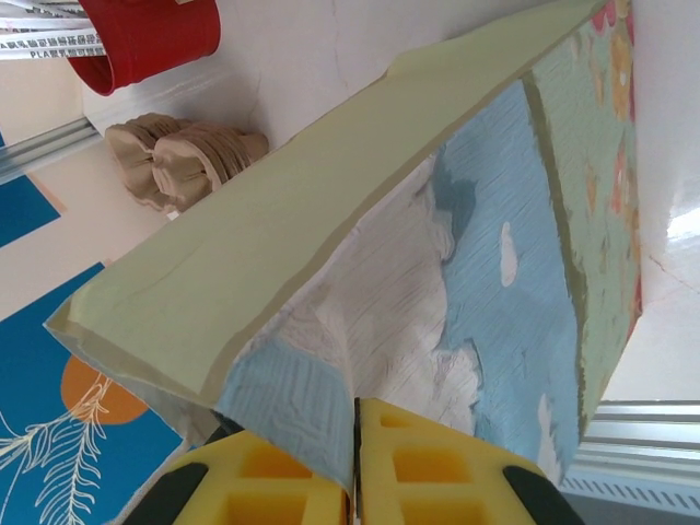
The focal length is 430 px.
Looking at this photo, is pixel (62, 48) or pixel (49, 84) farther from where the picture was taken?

pixel (49, 84)

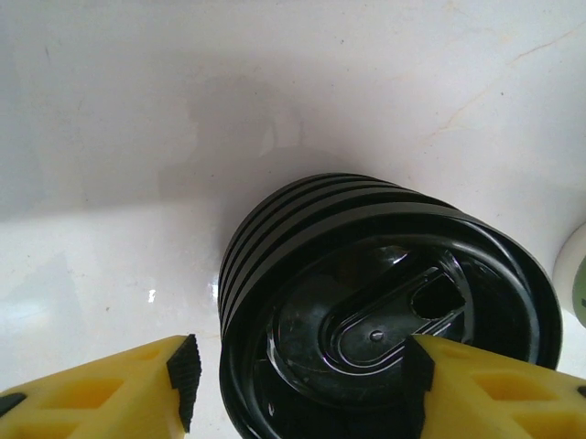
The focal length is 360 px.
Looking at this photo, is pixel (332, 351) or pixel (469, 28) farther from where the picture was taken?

pixel (469, 28)

